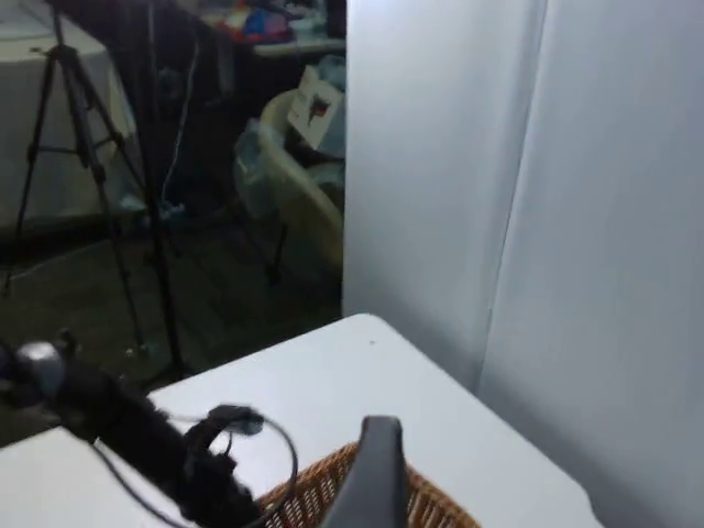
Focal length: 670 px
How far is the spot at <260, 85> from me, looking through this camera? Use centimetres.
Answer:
309.3
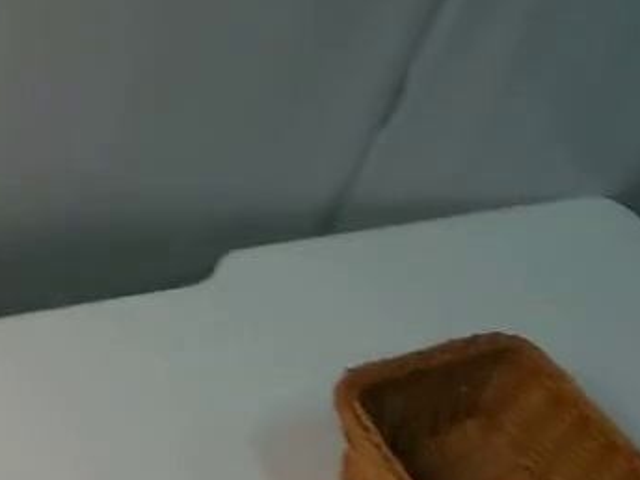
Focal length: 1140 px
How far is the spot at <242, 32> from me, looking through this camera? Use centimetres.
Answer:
75.5
